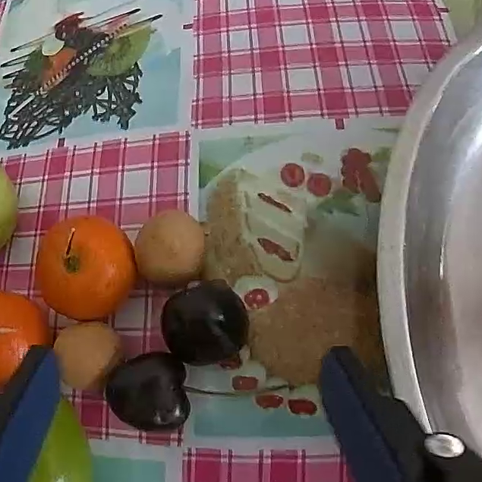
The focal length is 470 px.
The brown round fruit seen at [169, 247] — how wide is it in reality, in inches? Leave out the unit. 0.9
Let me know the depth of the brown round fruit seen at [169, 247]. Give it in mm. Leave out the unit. 156
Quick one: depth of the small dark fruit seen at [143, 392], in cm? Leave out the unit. 14.4
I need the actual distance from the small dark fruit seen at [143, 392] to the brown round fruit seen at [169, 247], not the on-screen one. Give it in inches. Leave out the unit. 1.9
